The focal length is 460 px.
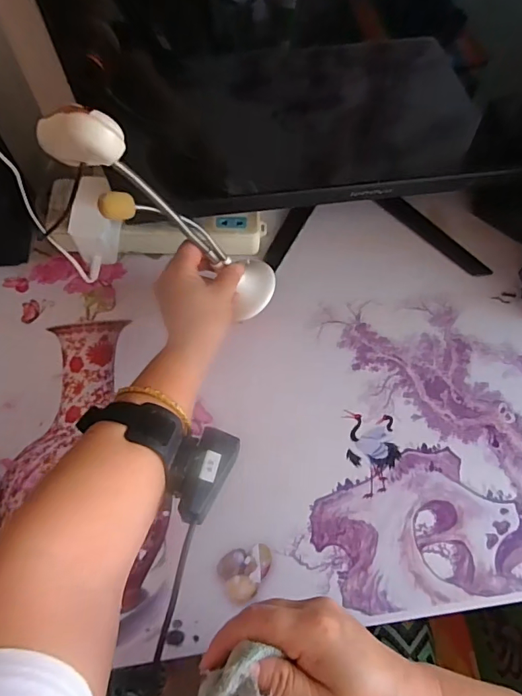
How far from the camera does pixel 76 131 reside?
1.057 ft

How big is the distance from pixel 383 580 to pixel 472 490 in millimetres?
121

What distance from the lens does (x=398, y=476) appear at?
1.414 ft

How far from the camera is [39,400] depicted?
469mm

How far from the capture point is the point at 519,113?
555 mm

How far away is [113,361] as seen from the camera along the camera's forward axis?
48.7 centimetres

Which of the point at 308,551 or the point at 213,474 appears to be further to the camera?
the point at 308,551

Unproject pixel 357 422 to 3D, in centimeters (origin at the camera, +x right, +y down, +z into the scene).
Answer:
(9.8, 7.7, 45.7)

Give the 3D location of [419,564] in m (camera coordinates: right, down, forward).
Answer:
(0.144, 0.198, 0.398)

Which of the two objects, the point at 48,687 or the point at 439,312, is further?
the point at 439,312

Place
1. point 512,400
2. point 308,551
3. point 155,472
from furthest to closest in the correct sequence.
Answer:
1. point 512,400
2. point 308,551
3. point 155,472

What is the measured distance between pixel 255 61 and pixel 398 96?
0.227 m

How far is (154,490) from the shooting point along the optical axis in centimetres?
32.1

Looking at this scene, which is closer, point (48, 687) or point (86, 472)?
point (48, 687)

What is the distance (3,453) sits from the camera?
0.447 meters

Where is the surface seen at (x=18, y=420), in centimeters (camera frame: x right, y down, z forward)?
(-23.8, 7.4, 46.2)

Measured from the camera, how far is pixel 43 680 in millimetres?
201

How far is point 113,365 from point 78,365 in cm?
3.5

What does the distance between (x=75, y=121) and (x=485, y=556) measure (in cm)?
47.6

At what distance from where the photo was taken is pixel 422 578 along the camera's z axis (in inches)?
15.45

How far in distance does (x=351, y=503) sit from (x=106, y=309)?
12.89 inches

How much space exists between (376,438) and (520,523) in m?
0.152

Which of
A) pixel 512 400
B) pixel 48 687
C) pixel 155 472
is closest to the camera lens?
pixel 48 687
